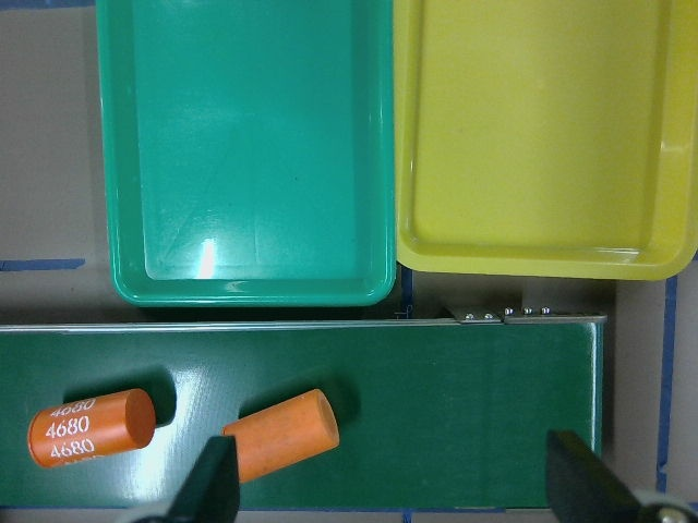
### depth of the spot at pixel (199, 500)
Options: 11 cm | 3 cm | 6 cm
11 cm

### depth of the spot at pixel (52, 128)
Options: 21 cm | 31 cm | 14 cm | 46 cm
46 cm

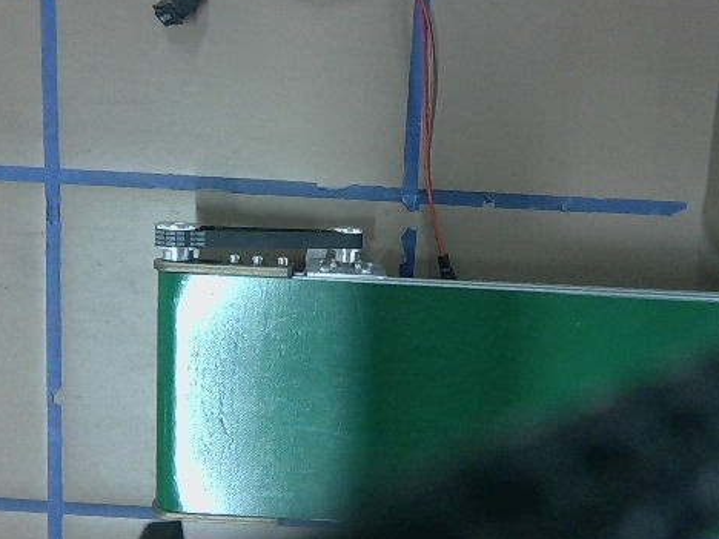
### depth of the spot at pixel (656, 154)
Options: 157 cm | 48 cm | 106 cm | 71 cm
48 cm

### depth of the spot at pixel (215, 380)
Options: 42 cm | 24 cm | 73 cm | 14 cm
42 cm

